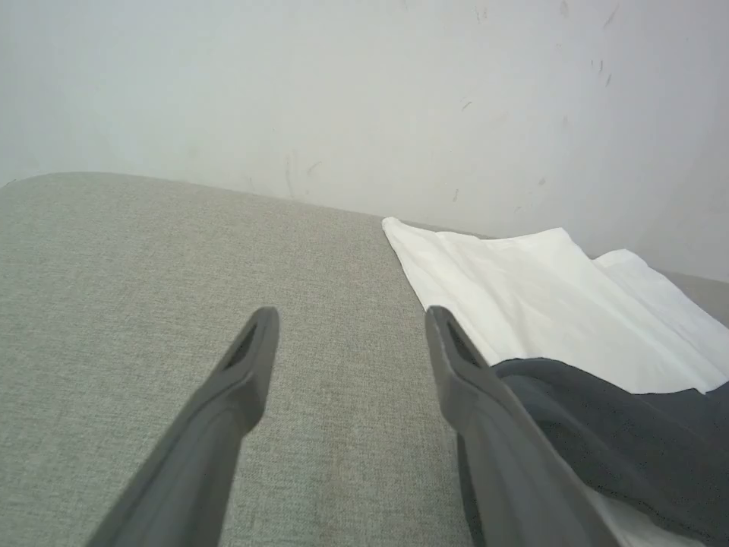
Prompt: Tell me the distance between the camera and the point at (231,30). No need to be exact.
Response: 18in.

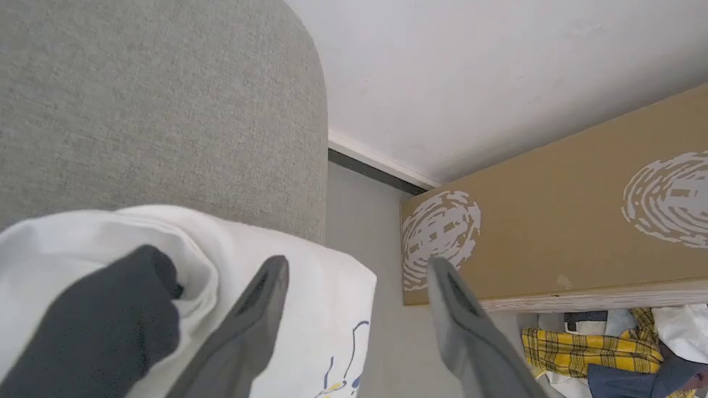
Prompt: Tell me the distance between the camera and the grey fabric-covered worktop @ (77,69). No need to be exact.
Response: 7in.

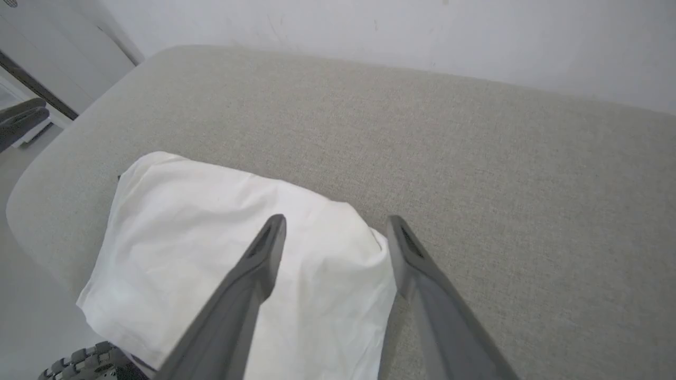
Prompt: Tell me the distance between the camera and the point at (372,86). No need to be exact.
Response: 15in.

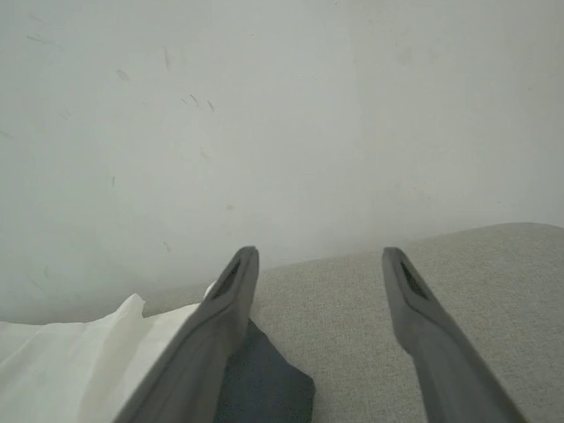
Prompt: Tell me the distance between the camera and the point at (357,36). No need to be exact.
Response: 15in.

